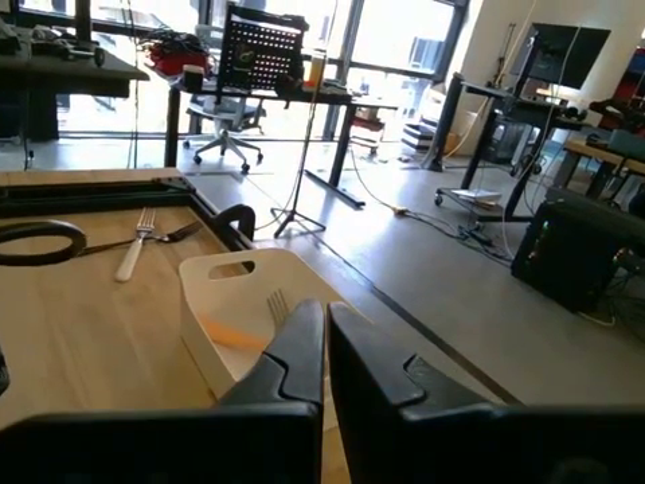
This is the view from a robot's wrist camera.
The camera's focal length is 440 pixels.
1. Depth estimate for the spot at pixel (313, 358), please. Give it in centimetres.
Its depth is about 7.2 cm.
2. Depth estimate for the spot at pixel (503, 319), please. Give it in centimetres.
Its depth is about 238.8 cm.
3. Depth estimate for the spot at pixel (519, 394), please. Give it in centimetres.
Its depth is about 186.4 cm.
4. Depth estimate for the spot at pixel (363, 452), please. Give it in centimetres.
Its depth is about 7.3 cm.
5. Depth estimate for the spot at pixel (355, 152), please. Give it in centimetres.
Its depth is about 471.9 cm.
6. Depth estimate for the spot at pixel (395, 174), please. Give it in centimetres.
Its depth is about 442.1 cm.
